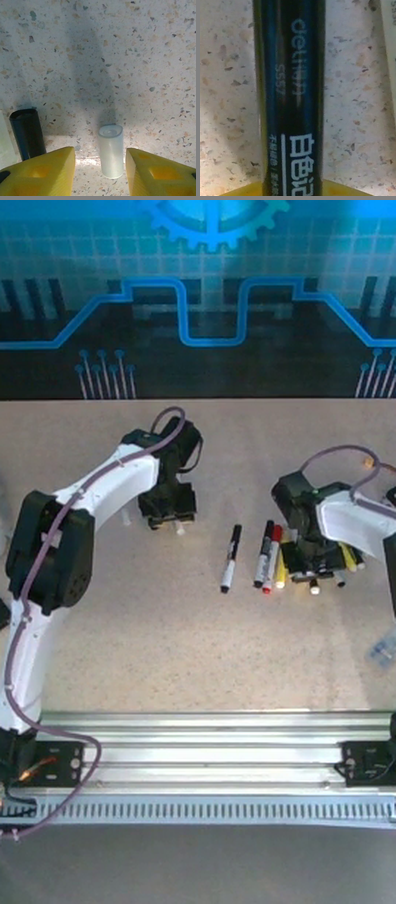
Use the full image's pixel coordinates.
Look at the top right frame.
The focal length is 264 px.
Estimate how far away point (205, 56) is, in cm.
7.4
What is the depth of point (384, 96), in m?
0.085
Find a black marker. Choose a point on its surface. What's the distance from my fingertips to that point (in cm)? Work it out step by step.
Where the fingertips would meet: at (293, 192), depth ≈ 9.3 cm
Black marker: at (288, 65), depth ≈ 5.1 cm
Forward = object depth - fingertip depth = 5.1 - 9.3 = -4.2 cm
Right of the fingertips ≈ -0.2 cm
Down from the fingertips ≈ -4.0 cm
Distance = sqrt(forward^2 + right^2 + down^2) = sqrt((-4.2)^2 + (-0.2)^2 + (-4.0)^2) = 5.8 cm
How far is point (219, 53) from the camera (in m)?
0.074
